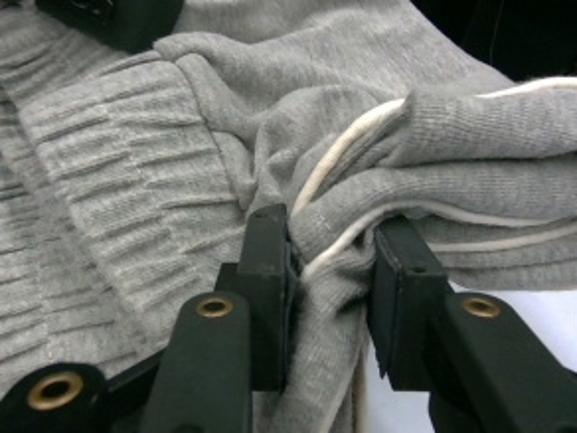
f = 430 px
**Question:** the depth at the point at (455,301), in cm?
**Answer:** 6.9 cm

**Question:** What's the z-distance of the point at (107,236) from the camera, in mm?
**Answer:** 94 mm

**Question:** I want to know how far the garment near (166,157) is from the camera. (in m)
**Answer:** 0.102 m

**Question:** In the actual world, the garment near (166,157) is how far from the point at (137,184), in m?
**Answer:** 0.010 m

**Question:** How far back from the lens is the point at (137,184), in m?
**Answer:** 0.098 m

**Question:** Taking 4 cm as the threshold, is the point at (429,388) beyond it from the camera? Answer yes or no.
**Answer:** yes

